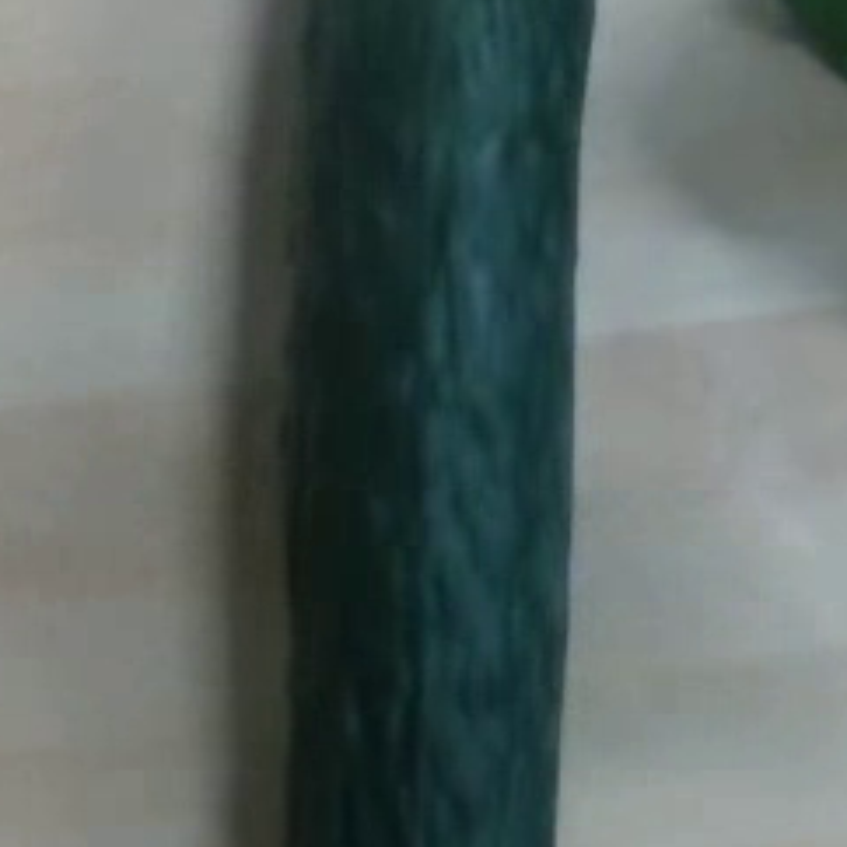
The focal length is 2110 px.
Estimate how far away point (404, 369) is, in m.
0.26
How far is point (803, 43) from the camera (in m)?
0.31
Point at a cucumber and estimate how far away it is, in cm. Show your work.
Position in the image: (453, 8)
Edges: (293, 595), (566, 598)
Apparent size = √((566 − 293)² + (598 − 595)²) = 273 px
True size ≈ 3.4 cm
Distance from the camera = focal length × true size / apparent size = 2110 × 3.4 / 273 = 26.3 cm
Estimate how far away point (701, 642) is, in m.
0.29
